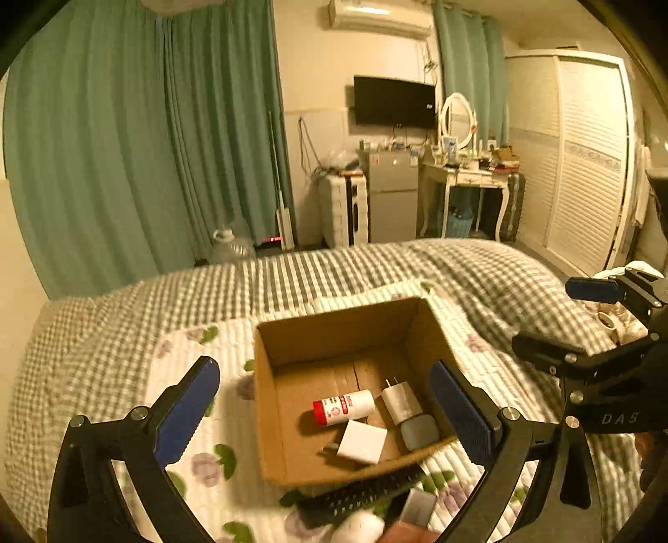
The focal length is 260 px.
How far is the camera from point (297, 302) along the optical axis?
0.473m

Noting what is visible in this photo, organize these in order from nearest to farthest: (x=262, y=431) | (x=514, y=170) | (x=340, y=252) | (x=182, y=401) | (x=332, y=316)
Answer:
(x=182, y=401)
(x=262, y=431)
(x=332, y=316)
(x=340, y=252)
(x=514, y=170)

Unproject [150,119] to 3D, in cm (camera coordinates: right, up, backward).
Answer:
(-120.4, 116.1, -119.3)

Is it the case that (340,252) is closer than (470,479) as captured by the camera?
No

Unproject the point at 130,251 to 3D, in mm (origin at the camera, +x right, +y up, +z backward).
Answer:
(-1003, 180, -1047)

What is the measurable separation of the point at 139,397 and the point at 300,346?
258 millimetres

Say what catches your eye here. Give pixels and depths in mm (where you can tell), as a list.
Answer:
- open cardboard box (267, 376)
- white square adapter (362, 442): 260 mm
- black remote (359, 495): 218 mm
- grey case (420, 431): 272 mm
- white plug charger (400, 400): 304 mm
- red cap (320, 413): 284 mm

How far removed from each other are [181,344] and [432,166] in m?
2.086

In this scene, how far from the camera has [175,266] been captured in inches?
63.48

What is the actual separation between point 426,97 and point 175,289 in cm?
227.1

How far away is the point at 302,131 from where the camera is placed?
1.756m

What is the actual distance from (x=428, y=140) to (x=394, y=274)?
1.992 metres

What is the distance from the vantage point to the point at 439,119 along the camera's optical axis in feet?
5.528

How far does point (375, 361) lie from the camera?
1.208ft

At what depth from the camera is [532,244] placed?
1.838 m

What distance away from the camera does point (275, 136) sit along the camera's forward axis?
1.782 m

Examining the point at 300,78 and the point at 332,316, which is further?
the point at 300,78

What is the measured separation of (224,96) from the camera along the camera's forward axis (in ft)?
4.982
